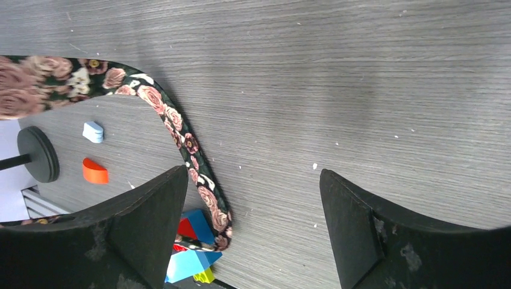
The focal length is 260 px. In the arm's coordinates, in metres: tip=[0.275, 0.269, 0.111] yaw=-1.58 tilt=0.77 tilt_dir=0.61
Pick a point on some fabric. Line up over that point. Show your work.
Fabric: at (47, 82)
Going straight down, the gripper lands at: (307, 138)
Error right in the picture: about -0.183 m
Error up in the picture: about 0.047 m
Picture right, in the arm's axes = (cos(yaw), sin(yaw)) = (cos(-1.58), sin(-1.58)) = (-0.009, -1.000)
Picture up, in the arm's axes = (-sin(yaw), cos(yaw)) = (1.000, -0.009)
Move = error right * picture right + error up * picture up = -0.183 * (-0.009, -1.000) + 0.047 * (1.000, -0.009) = (0.049, 0.183) m
Target = tip + move = (0.275, 0.269) + (0.049, 0.183) = (0.324, 0.452) m
Distance to move = sqrt(0.049^2 + 0.183^2) = 0.189 m
Lined up to begin with (within 0.02 m)? 0.189 >= 0.02, so no
